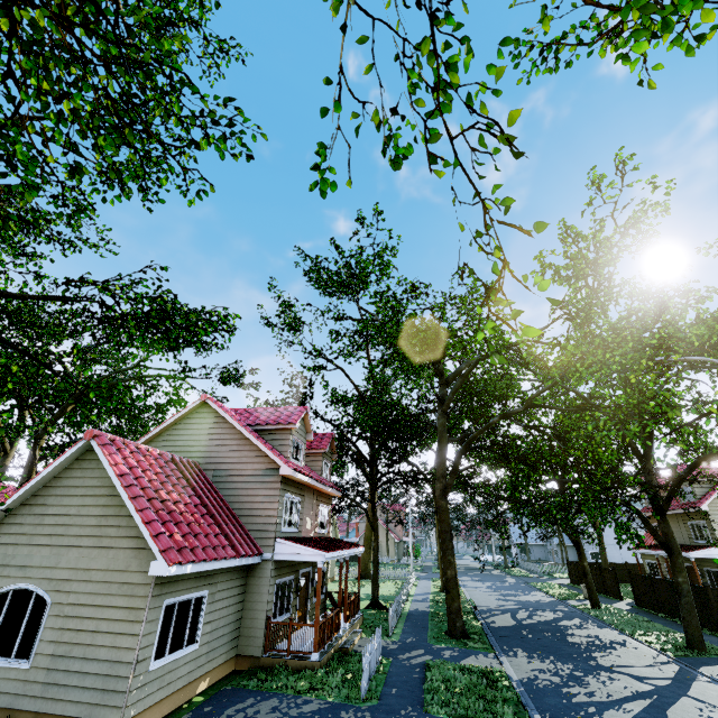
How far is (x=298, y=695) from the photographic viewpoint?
10.0 metres

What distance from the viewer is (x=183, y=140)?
28016mm

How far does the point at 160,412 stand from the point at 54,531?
17.3m

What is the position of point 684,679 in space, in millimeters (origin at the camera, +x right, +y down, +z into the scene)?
(11390, 11194, 12547)

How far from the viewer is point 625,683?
12.0 metres

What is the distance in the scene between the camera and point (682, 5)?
3.82 meters

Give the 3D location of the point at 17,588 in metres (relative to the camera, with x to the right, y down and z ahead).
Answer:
(-8.82, 5.93, 9.27)

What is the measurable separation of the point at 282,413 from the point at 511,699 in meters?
12.6

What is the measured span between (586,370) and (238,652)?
45.7 ft

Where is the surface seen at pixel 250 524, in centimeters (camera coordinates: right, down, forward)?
(-414, 633, 1374)

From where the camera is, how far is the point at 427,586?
33.2 m

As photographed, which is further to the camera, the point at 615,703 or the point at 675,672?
the point at 675,672

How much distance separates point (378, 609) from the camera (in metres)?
21.8

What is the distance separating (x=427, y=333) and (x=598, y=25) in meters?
14.4

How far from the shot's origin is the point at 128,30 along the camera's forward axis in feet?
15.4

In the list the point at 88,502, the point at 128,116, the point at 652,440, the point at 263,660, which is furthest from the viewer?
the point at 652,440

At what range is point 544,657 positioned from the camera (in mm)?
14422

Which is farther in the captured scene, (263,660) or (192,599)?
(263,660)

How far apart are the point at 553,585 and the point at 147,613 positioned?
132 ft

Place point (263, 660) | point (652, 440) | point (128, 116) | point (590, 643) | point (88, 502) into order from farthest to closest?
point (652, 440) > point (590, 643) > point (263, 660) > point (88, 502) > point (128, 116)

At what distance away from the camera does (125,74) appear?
5.12 metres

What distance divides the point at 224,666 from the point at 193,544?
4.87m
